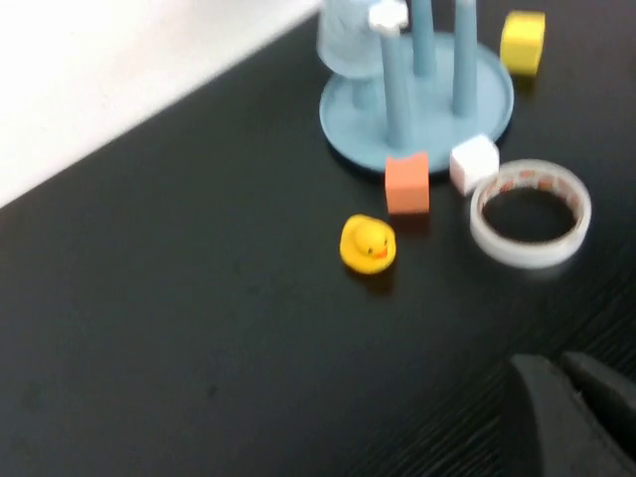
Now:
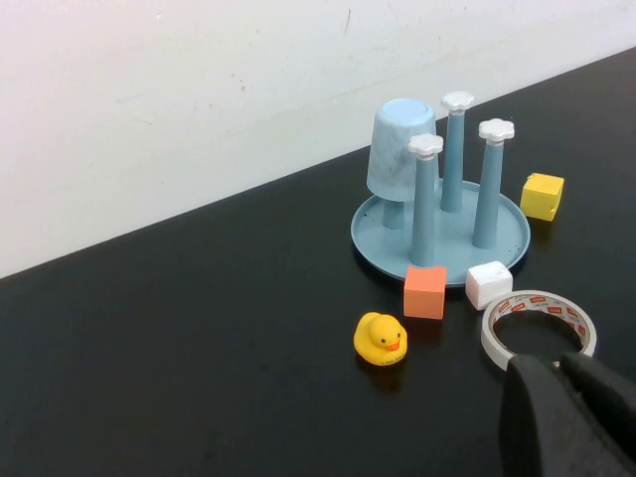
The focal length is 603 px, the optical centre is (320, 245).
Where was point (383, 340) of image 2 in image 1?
[370, 249]
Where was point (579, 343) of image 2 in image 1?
[572, 217]
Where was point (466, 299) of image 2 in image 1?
[452, 185]
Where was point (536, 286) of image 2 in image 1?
[524, 153]
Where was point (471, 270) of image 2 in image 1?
[454, 153]
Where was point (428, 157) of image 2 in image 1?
[392, 32]
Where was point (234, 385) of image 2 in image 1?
[225, 315]
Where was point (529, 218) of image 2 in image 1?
[511, 74]
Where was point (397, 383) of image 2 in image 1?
[390, 288]
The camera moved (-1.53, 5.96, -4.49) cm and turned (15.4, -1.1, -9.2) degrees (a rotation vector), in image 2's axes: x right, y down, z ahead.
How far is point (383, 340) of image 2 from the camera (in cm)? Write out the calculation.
In image 1: (370, 249)
Lens distortion: small
With the camera's turn undone = (370, 249) rotated by (-15.4, 1.1, 9.2) degrees = (369, 424)
Disparity in y = 424 - 340 = 84 px
Pixels from centre = 424 - 245 = 179 px
Depth = (focal length * move down - pixels from centre * move ahead) / disparity = (603 * 5.96 - 179 * (-4.49)) / 84 = (3593.88 - (-803.71)) / 84 = 4397.59 / 84 = 52.4 cm
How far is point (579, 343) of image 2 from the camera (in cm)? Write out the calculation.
In image 1: (572, 217)
Lens distortion: small
With the camera's turn undone = (572, 217) rotated by (-15.4, 1.1, 9.2) degrees = (582, 425)
Disparity in y = 425 - 343 = 82 px
Pixels from centre = 425 - 245 = 180 px
Depth = (focal length * move down - pixels from centre * move ahead) / disparity = (603 * 5.96 - 180 * (-4.49)) / 82 = (3593.88 - (-808.2)) / 82 = 4402.08 / 82 = 53.7 cm
